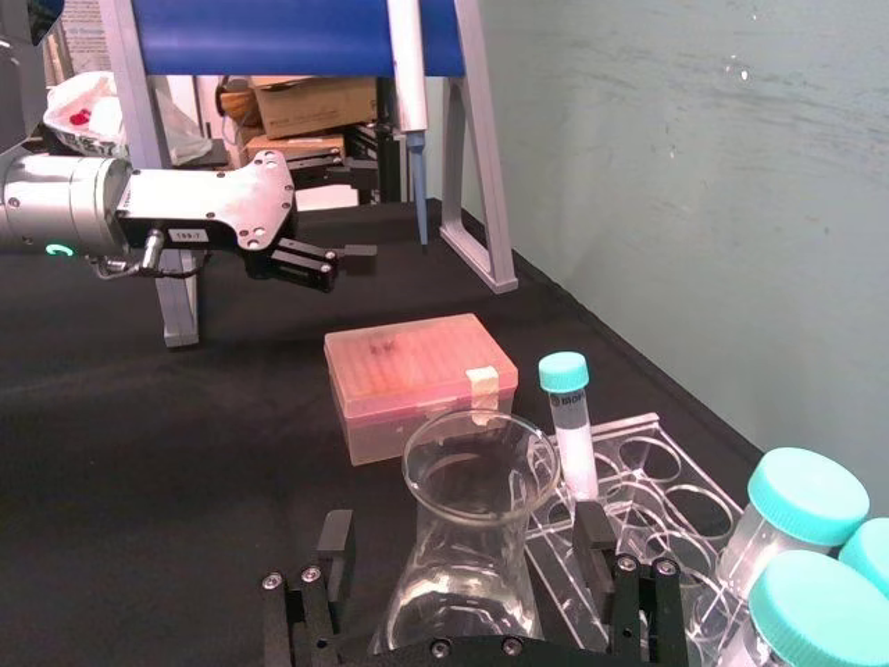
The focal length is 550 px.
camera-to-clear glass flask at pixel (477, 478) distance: 174 mm
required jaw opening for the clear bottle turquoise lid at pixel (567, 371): 21 mm
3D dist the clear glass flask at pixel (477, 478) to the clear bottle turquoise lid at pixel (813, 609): 99 mm
